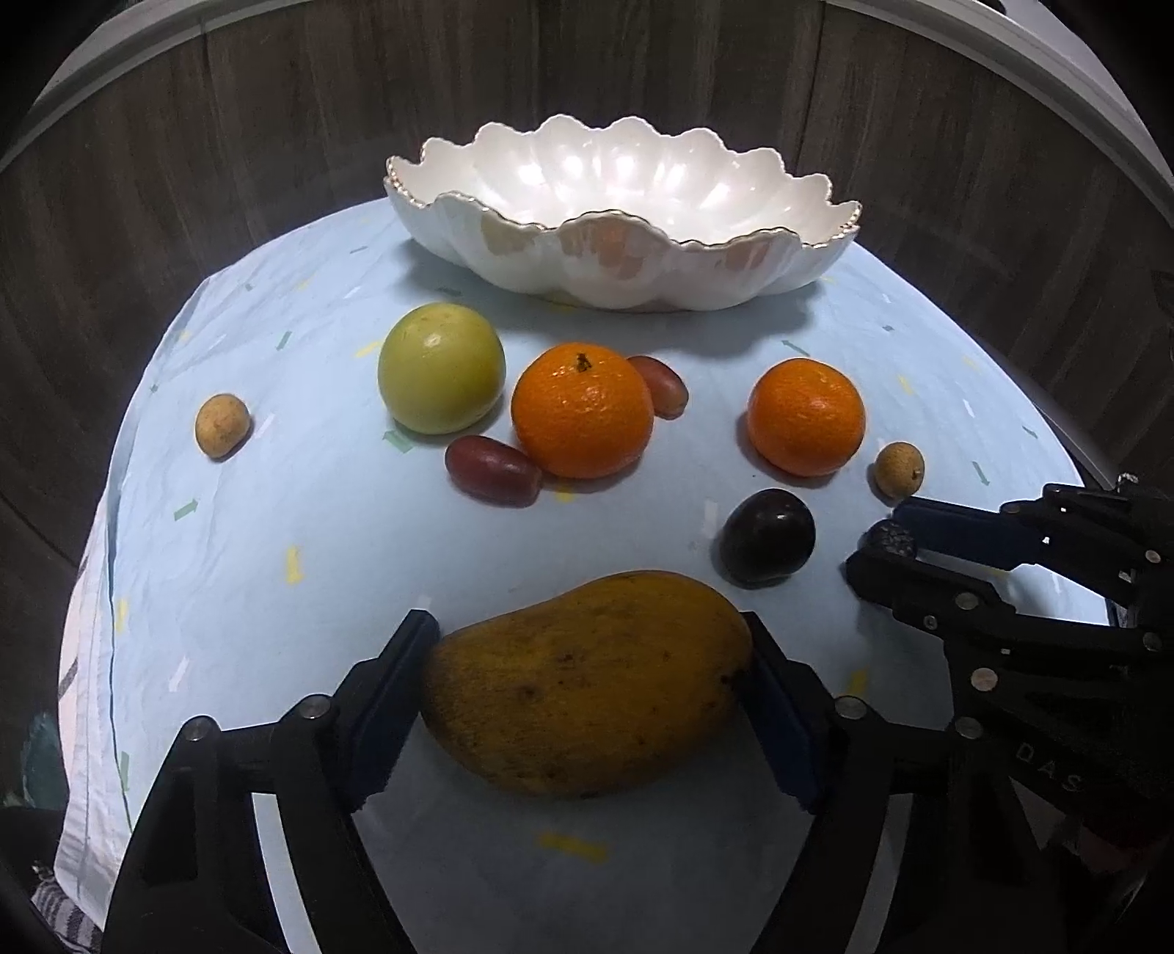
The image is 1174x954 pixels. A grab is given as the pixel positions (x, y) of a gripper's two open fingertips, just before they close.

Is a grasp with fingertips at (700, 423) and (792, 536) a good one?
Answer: No

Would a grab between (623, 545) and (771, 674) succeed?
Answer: No

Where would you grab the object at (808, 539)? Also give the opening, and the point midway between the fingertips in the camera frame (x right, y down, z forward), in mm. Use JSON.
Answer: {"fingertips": [[701, 500], [825, 596]], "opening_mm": 49, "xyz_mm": [55, 15, 129]}

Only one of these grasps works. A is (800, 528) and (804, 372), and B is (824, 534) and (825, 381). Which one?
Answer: B

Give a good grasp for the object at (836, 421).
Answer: [[692, 423], [884, 447]]

